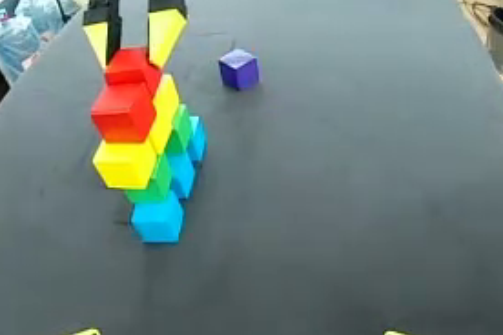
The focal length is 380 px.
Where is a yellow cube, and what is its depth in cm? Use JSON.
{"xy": [126, 166], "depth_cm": 24.4}
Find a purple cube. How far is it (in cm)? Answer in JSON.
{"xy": [236, 66], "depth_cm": 38.6}
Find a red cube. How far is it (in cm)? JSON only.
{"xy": [123, 108], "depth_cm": 22.7}
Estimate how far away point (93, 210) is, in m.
0.336
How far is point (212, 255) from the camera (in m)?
0.292
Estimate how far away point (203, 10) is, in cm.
54.9
